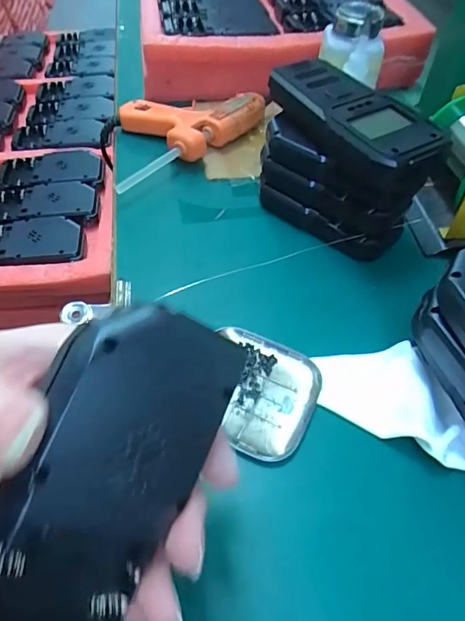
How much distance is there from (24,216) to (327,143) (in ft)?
1.001

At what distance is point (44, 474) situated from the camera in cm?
12.0

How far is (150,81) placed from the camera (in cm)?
46.5

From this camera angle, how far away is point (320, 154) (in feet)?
1.012

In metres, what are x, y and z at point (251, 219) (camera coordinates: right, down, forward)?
(0.015, -0.074, 0.361)

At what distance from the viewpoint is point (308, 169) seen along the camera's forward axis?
0.325 metres

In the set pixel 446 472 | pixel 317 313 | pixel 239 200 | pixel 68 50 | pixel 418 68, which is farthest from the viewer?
pixel 68 50

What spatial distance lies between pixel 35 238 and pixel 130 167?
0.118 m

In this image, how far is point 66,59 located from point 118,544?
0.763m

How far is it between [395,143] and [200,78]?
264 millimetres

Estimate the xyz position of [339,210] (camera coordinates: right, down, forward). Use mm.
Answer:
(77, -73, 331)

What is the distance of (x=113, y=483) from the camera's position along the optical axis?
13.7 centimetres

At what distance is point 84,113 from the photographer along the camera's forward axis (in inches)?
22.15

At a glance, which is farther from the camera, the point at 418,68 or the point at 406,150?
the point at 418,68

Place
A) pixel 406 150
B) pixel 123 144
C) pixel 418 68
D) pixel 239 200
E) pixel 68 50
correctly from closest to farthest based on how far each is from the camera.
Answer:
pixel 406 150
pixel 239 200
pixel 123 144
pixel 418 68
pixel 68 50

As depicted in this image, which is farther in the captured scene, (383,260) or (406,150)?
(383,260)

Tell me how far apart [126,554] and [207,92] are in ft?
1.495

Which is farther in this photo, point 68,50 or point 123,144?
point 68,50

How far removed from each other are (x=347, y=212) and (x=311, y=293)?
0.210 feet

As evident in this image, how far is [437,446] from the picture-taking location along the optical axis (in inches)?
9.07

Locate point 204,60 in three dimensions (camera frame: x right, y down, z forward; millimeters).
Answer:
(-28, -251, 442)

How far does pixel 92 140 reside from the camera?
52.7 centimetres

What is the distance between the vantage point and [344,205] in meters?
0.328
